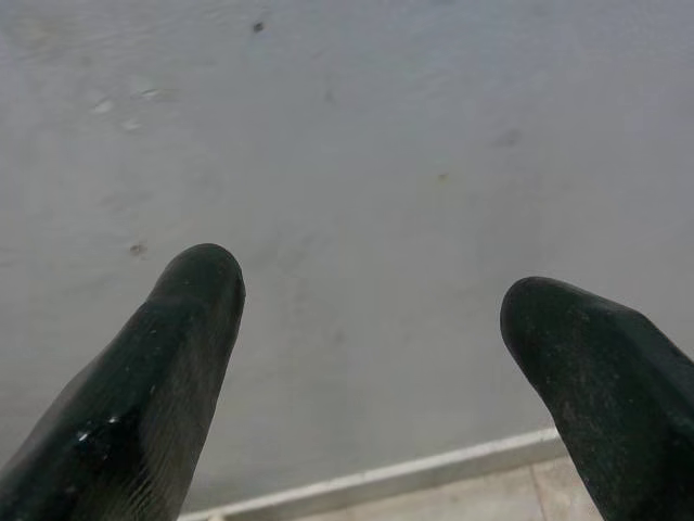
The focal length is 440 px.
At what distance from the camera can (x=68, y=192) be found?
43.3 centimetres

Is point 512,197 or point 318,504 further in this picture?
point 318,504

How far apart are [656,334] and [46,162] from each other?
49.3cm

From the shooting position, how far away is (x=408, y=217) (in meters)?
0.508

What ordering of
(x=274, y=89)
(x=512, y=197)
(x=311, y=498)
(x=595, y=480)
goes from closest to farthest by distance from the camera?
(x=595, y=480) → (x=274, y=89) → (x=512, y=197) → (x=311, y=498)

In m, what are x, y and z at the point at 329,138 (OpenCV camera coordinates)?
(-0.021, -0.120, 0.441)

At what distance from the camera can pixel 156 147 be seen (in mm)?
422

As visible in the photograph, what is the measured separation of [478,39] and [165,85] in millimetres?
292

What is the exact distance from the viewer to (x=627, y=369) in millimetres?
65

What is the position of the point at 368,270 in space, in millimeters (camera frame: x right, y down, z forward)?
(22, 16, 541)

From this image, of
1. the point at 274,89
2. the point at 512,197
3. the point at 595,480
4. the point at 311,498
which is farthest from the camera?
the point at 311,498

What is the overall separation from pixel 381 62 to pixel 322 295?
277 millimetres

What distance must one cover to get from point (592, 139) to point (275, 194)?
1.169 feet

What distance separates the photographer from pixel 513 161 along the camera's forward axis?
1.605 ft

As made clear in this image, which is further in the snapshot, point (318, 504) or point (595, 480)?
point (318, 504)

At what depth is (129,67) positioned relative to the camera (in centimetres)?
38.1

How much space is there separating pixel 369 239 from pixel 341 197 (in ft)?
0.216

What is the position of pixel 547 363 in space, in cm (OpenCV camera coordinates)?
(3.9, 2.1, 8.6)

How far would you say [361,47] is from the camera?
1.311ft

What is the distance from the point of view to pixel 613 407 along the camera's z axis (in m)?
0.067

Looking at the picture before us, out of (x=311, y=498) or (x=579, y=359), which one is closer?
(x=579, y=359)

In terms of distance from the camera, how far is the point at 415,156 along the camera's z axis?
468mm

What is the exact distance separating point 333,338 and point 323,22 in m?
0.377
